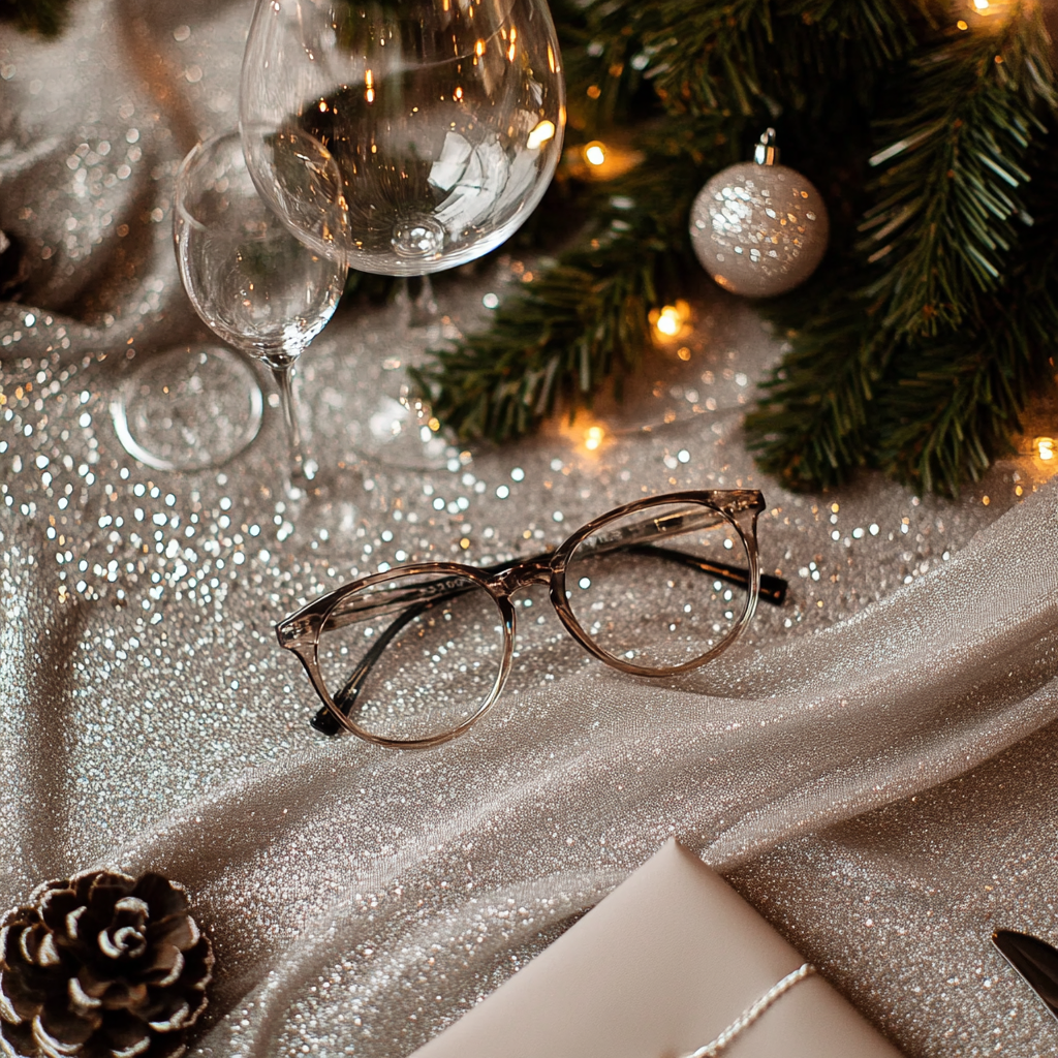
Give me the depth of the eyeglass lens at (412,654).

~17.1 inches.

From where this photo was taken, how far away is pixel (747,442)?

~18.1 inches.

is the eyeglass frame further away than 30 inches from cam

Nope.

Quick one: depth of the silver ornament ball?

~17.1 inches.

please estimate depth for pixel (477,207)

~15.9 inches.

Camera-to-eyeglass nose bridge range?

~16.7 inches.

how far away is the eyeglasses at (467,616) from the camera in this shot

~17.3 inches.

